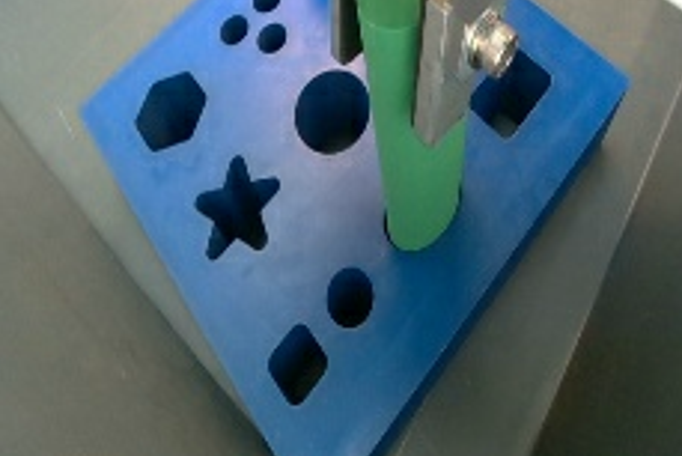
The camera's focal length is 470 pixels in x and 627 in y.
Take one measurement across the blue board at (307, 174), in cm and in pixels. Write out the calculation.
True size ≈ 23.1 cm
Edges: (145, 55), (480, 302)
Size in pixels = √((480 - 145)² + (302 - 55)²) = 416 px
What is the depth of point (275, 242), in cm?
23.9
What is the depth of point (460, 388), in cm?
24.9
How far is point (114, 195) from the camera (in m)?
0.319
